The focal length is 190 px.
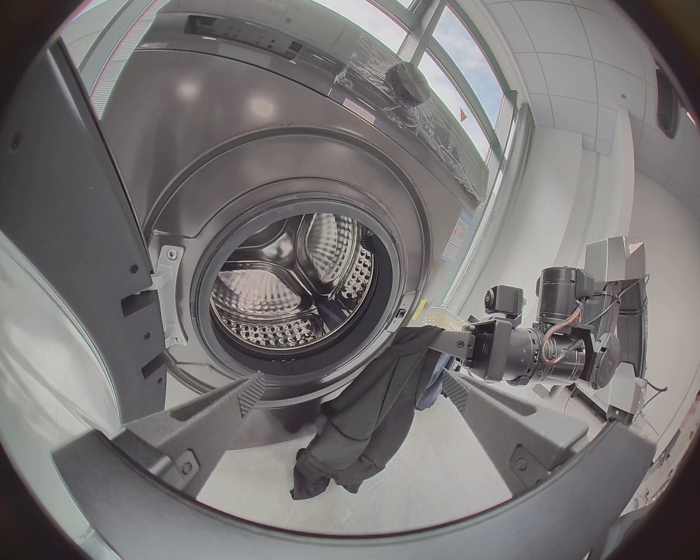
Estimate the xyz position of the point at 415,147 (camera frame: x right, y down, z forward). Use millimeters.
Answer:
(91, -185, 221)

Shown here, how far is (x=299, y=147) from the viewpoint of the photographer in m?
0.169

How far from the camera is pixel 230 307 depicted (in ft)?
1.580

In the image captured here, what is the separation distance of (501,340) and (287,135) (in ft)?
0.940

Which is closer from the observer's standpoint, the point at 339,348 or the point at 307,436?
the point at 339,348

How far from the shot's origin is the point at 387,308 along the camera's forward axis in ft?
1.190

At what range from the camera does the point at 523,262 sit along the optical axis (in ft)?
5.389

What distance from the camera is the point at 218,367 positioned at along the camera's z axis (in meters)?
0.234

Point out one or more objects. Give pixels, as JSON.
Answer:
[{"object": "garment", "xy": [372, 409]}]

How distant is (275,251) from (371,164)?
370mm

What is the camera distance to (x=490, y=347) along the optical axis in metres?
0.145

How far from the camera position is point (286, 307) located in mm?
597

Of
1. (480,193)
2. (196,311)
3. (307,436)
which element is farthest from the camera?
(307,436)

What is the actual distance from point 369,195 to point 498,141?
2.395 metres

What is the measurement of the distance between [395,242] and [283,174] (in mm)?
189

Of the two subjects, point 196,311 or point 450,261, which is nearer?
point 196,311

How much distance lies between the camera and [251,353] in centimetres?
31.5

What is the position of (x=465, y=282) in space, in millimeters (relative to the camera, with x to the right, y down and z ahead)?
(1322, 20, 1971)
